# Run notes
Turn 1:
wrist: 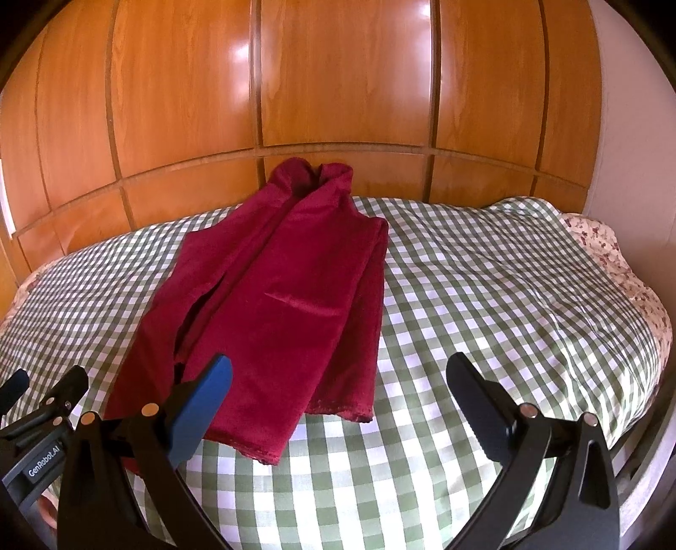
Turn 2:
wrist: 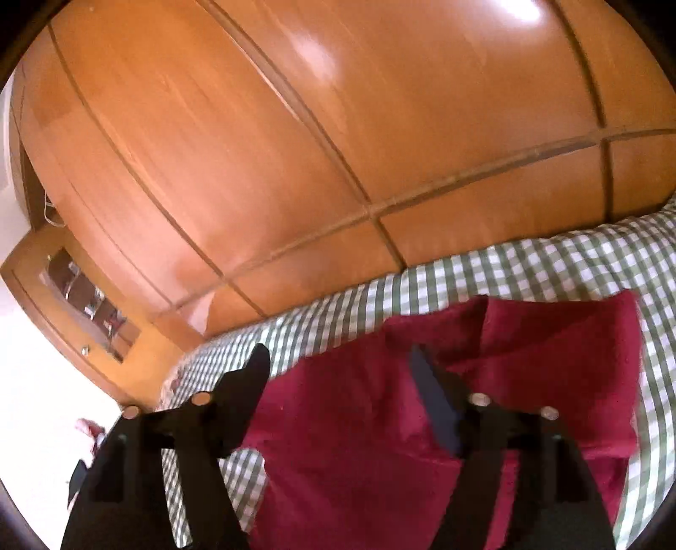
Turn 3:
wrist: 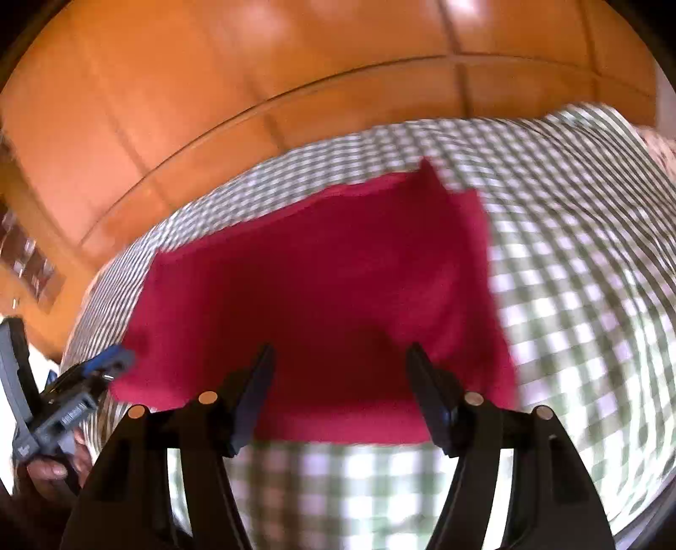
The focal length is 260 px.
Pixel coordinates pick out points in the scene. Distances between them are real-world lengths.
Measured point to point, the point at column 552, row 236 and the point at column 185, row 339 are 36.1cm apart.
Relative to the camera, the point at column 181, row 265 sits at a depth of 32.3cm.
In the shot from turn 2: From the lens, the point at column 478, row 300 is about 28.0cm away.
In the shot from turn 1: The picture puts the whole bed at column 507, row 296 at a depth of 33.0cm.
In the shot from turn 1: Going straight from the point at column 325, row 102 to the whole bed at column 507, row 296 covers 50.3cm.
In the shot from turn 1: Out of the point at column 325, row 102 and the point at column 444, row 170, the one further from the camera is the point at column 444, row 170.
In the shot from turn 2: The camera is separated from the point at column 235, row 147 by 34.8cm.
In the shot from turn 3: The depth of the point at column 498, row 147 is 29.4cm.
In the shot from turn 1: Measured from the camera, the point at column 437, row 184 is 60.6cm away.
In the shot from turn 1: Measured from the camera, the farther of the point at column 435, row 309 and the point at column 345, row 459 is the point at column 435, row 309.
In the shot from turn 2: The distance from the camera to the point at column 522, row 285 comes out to 27.4cm.
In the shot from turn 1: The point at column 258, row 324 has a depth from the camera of 22.5cm.
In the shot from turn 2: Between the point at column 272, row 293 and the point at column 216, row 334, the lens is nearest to the point at column 272, row 293.
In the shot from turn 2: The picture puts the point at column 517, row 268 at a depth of 29.5cm.
